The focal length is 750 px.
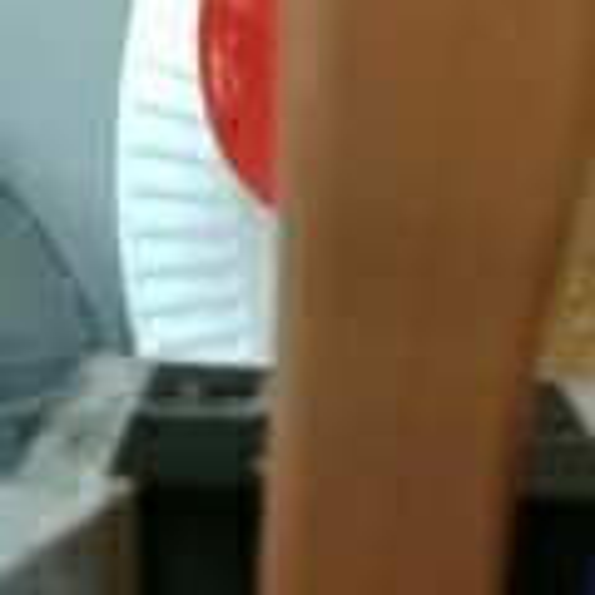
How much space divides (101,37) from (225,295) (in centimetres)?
8.2

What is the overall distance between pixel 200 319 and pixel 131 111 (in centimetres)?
4.7

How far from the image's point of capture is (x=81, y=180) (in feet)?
0.687

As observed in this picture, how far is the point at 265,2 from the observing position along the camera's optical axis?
0.417 feet

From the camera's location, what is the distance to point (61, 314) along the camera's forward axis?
0.214 metres

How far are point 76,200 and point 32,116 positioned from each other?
2.9cm

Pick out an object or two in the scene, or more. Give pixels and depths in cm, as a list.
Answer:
- tomato (240, 101): 13.6 cm

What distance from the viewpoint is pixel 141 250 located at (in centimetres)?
17.0

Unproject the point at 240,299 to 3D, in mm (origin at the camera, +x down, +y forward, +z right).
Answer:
(-5, 163, -18)

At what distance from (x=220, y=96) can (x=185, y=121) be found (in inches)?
0.96

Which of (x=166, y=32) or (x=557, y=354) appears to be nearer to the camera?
(x=557, y=354)

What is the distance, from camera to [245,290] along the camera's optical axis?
0.163 meters

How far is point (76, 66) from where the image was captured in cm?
20.3

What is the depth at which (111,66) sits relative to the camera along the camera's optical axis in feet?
0.640

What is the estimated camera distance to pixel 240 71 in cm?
13.4

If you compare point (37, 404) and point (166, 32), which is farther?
point (37, 404)

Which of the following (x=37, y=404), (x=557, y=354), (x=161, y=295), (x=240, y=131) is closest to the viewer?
(x=557, y=354)

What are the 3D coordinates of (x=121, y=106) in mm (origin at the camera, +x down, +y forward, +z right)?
(-47, 165, -43)
